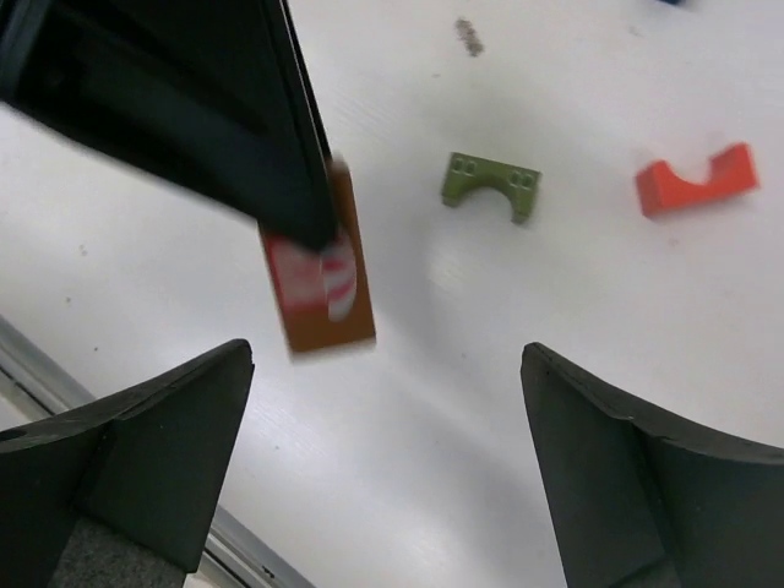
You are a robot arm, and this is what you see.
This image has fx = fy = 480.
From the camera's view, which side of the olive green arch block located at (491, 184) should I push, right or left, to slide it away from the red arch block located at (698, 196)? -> right
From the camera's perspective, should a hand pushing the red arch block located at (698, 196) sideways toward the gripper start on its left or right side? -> right
